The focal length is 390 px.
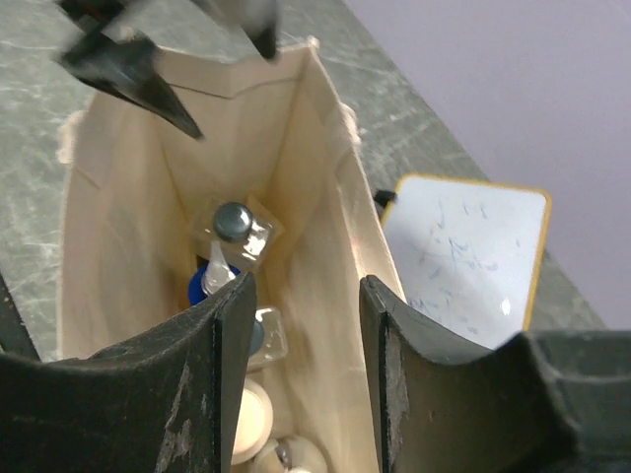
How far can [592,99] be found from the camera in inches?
20.08

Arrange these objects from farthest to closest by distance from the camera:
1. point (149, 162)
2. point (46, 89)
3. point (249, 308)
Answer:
point (46, 89), point (149, 162), point (249, 308)

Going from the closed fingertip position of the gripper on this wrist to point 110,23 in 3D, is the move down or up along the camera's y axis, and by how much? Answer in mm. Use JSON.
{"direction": "up", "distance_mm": 117}

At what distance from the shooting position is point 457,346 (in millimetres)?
77

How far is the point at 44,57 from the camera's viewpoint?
559 mm

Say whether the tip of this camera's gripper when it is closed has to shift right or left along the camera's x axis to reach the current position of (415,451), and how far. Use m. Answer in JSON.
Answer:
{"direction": "right", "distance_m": 0.021}

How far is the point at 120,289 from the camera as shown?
0.27 meters

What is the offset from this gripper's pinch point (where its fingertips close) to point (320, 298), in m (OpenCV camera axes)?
(0.001, 0.038, 0.183)

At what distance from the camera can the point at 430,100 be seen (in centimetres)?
72.8

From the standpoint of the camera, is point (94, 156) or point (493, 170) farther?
point (493, 170)

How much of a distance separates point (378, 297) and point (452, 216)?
45.7cm

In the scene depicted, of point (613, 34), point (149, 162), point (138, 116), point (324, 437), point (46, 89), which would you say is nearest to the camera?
point (138, 116)

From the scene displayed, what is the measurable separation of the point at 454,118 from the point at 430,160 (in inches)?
3.91

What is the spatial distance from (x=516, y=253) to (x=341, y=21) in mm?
569

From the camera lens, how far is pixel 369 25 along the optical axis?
77.0 centimetres

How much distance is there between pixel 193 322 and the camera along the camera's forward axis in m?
0.09

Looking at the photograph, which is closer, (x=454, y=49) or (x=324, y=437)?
(x=324, y=437)

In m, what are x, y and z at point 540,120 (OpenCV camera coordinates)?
(0.328, -0.170, 0.578)

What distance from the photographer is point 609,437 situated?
30mm

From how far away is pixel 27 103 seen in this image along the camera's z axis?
1.719 feet

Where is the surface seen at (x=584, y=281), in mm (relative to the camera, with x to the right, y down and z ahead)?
(431, 79, 634)

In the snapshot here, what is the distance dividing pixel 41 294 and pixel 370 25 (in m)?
0.72

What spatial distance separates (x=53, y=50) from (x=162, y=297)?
46.0cm

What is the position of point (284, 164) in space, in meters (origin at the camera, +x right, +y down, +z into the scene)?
(-0.036, -0.065, 0.361)

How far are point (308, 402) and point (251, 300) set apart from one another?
1.003 ft

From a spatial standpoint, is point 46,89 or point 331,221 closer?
point 331,221

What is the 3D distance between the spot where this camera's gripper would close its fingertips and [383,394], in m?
0.06
